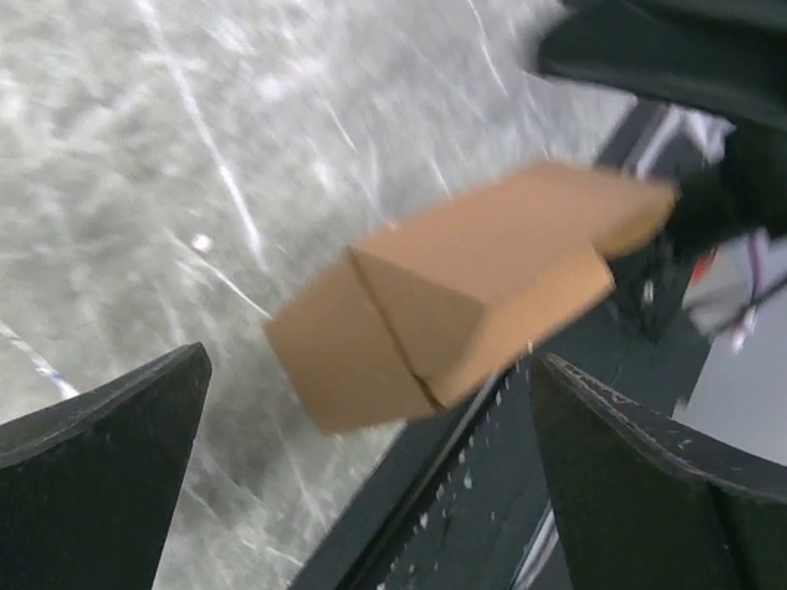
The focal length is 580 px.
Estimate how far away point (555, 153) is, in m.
0.408
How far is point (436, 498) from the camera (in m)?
0.289
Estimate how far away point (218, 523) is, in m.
0.239
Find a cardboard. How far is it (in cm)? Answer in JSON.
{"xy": [442, 297], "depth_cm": 16.4}
